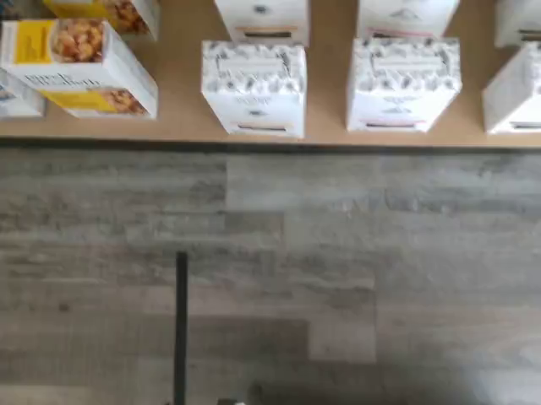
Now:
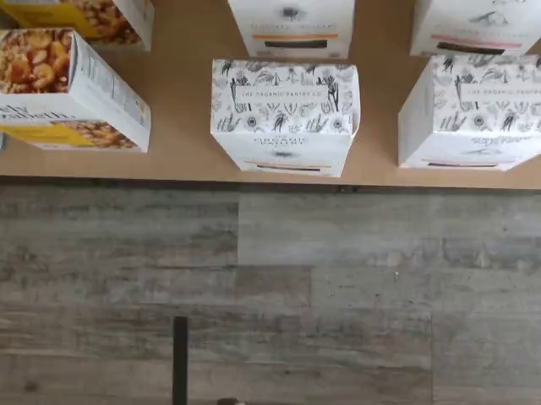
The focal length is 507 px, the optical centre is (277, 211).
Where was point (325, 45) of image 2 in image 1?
[289, 36]
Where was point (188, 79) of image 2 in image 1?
[187, 64]
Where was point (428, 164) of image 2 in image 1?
[366, 124]
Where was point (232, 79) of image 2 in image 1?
[217, 55]
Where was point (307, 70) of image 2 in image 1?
[268, 48]
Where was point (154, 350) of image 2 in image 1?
[161, 278]
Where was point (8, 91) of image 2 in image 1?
[61, 61]
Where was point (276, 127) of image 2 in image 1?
[248, 89]
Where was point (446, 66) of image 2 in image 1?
[364, 45]
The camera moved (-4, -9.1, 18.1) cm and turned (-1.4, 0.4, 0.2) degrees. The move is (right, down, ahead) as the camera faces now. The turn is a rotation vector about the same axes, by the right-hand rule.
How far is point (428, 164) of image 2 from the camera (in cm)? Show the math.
Same point in image 1: (366, 124)
Lens distortion: small
Without the rotation = (366, 124) rotated by (1.4, -0.4, -0.2) degrees = (362, 111)
Parallax in x = 362 − 428 = -66 px
Pixels from centre = 362 − 277 = 85 px
Depth = (focal length × move right − pixels from centre × move ahead) ÷ parallax = (507 × (-4) − 85 × 18.1) ÷ (-66) = (-2028 − 1538.5) ÷ (-66) = -3566.5 ÷ (-66) = 54.0 cm
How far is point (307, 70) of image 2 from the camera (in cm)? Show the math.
Same point in image 1: (268, 48)
Lens distortion: small
Without the rotation = (268, 48) rotated by (1.4, -0.4, -0.2) degrees = (264, 34)
Parallax in x = 264 − 307 = -43 px
Pixels from centre = 264 − 277 = -13 px
Depth = (focal length × move right − pixels from centre × move ahead) ÷ parallax = (507 × (-4) − (-13) × 18.1) ÷ (-43) = (-2028 − (-235.3)) ÷ (-43) = -1792.7 ÷ (-43) = 41.7 cm
